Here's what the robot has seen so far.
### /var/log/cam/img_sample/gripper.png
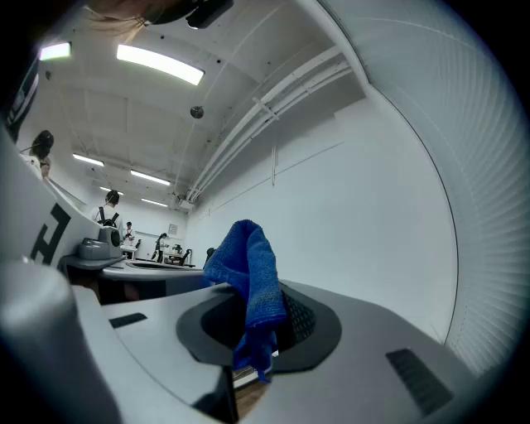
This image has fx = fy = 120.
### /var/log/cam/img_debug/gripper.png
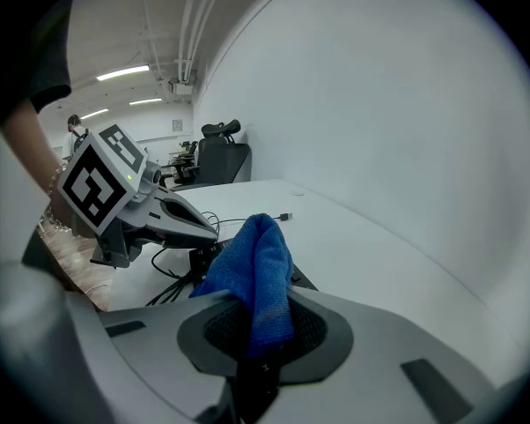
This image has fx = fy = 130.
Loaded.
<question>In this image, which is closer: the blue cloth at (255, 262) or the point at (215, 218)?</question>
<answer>blue cloth at (255, 262)</answer>
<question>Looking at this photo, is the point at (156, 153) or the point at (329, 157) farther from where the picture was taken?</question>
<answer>point at (156, 153)</answer>
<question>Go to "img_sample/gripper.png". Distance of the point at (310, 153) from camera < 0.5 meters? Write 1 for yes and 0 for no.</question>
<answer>0</answer>
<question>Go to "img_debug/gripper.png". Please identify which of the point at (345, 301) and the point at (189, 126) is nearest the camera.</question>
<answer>point at (345, 301)</answer>
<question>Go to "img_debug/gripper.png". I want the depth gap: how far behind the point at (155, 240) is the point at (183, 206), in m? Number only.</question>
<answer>0.05</answer>
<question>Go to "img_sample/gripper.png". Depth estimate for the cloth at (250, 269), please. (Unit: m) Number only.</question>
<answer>0.10</answer>
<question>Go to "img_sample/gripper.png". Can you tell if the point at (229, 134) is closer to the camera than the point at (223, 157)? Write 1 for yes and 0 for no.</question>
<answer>1</answer>
